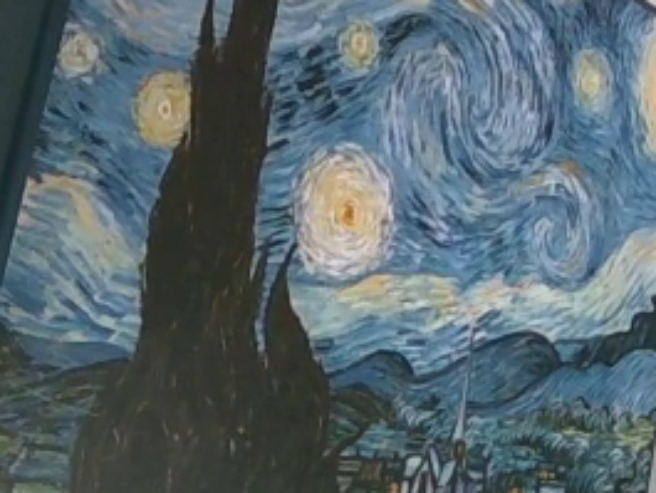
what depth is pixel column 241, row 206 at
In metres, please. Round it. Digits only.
0.15
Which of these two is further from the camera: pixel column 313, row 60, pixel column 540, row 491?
pixel column 540, row 491
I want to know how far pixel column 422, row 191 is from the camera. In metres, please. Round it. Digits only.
0.18
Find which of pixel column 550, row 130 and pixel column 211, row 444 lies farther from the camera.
pixel column 550, row 130
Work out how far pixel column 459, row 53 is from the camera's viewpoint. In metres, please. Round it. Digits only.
0.18
